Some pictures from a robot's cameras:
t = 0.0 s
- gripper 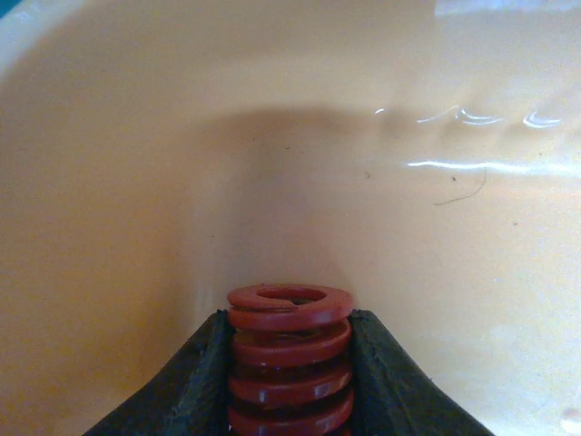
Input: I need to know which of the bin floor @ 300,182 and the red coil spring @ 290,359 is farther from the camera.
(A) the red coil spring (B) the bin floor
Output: (B)
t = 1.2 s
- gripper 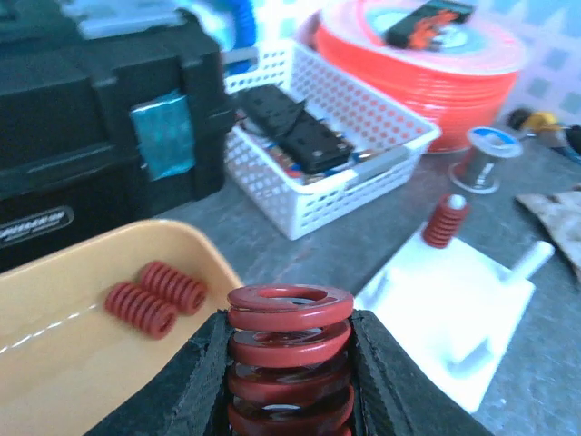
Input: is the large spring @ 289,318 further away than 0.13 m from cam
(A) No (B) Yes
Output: (A)
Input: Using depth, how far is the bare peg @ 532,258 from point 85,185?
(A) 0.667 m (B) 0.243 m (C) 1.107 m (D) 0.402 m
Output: (D)
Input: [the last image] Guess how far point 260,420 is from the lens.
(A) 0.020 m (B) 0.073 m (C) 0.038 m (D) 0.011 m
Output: (B)
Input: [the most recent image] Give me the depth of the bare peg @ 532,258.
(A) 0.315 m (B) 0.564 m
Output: (A)
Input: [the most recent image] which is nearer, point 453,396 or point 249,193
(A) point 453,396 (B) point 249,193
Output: (A)
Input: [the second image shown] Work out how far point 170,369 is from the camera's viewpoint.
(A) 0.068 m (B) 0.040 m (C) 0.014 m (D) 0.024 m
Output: (A)
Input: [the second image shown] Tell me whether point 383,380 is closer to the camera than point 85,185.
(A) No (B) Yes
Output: (B)
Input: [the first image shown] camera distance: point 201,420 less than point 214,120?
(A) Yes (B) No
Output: (A)
